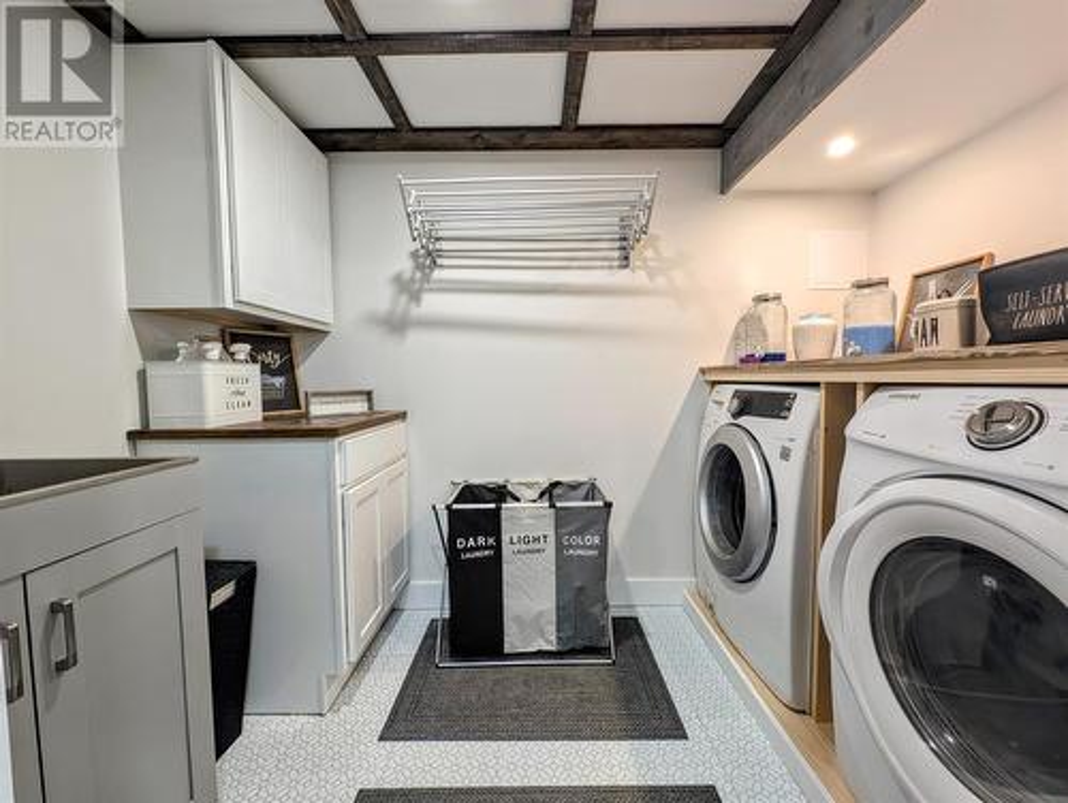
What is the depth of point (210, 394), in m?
1.639
